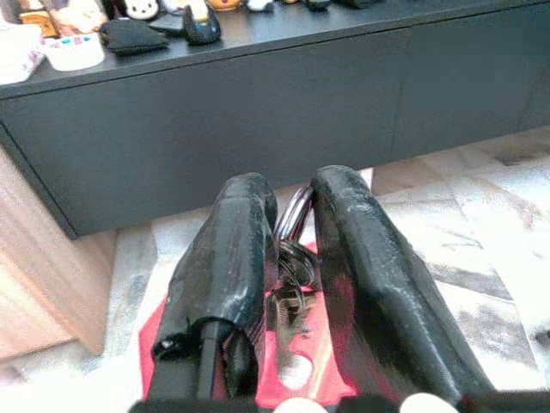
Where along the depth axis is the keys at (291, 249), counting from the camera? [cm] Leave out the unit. 8.9
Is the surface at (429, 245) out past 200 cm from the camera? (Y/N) N.
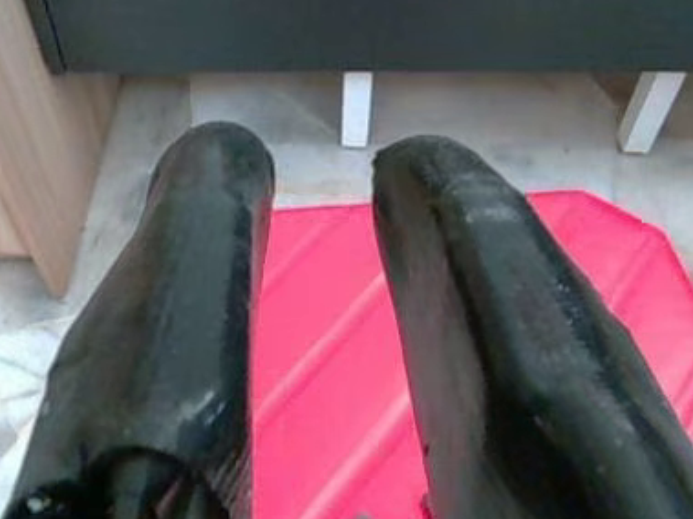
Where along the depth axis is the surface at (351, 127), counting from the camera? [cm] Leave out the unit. 100.7
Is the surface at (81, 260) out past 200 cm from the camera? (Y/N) N.
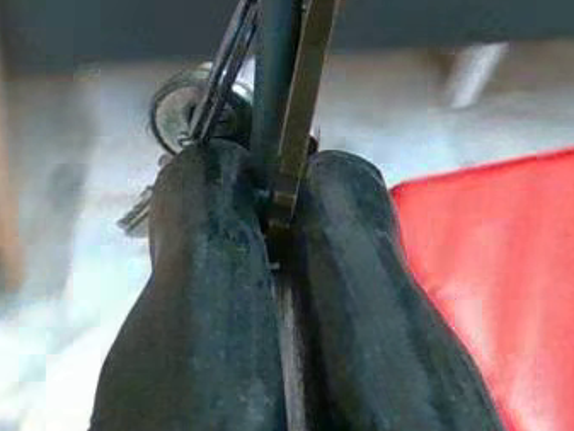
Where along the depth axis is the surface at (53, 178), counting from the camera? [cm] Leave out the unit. 96.9
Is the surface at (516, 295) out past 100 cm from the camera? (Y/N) N.
